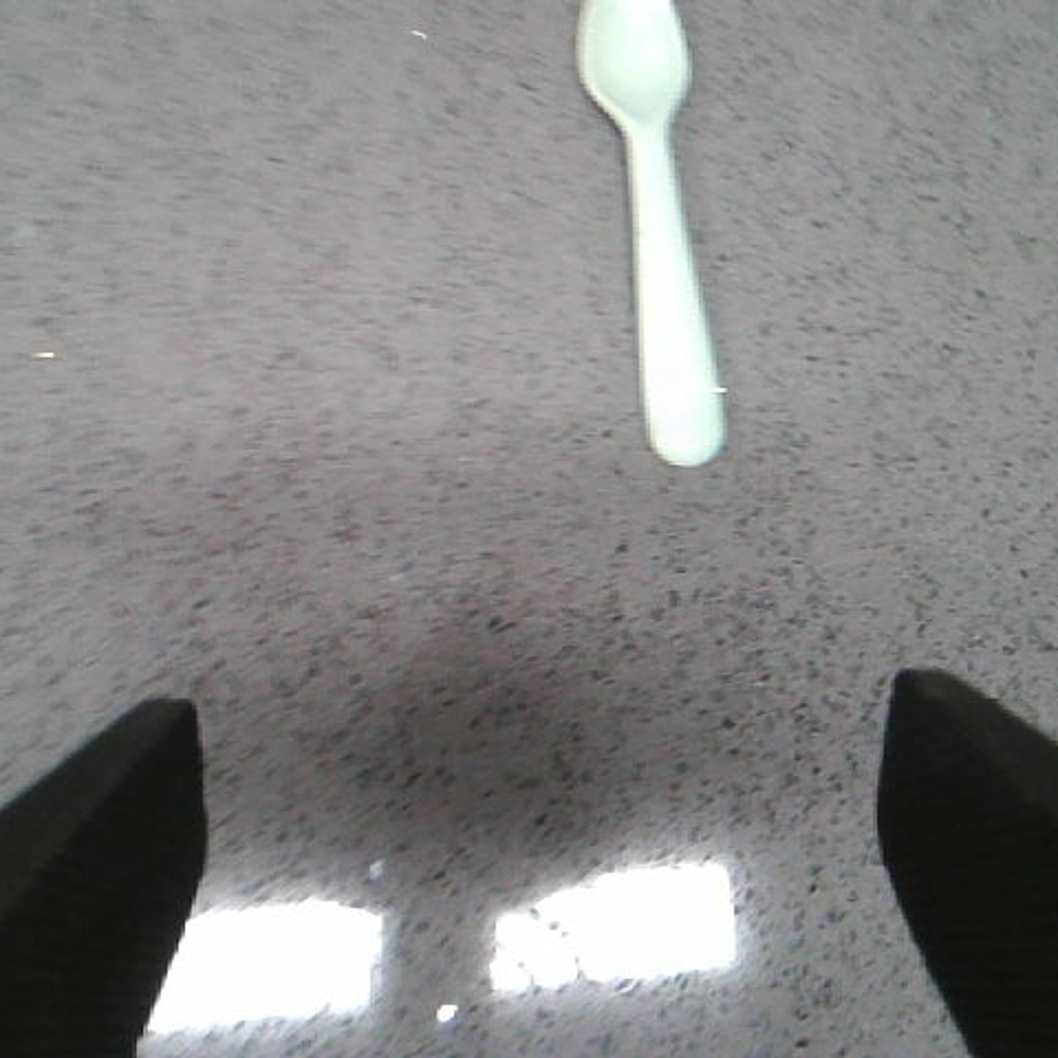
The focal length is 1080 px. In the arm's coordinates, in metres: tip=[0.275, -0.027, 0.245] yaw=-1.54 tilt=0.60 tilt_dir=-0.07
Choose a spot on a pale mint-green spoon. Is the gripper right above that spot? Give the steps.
Pale mint-green spoon: at (633, 56)
Spot straight below the gripper: (478, 735)
Offset right in the picture: about 0.044 m
Offset up in the picture: about 0.202 m
Picture right, in the arm's axes = (cos(yaw), sin(yaw)) = (cos(-1.54), sin(-1.54)) = (0.031, -1.000)
Picture up, in the arm's axes = (-sin(yaw), cos(yaw)) = (1.000, 0.031)
Move = offset right * picture right + offset up * picture up = 0.044 * (0.031, -1.000) + 0.202 * (1.000, 0.031) = (0.203, -0.038) m
Goal = tip + move = (0.275, -0.027) + (0.203, -0.038) = (0.478, -0.065) m
Length of the move = sqrt(0.203^2 + (-0.038)^2) = 0.207 m
Lined up (within 0.02 m)? 0.207 >= 0.02, so no
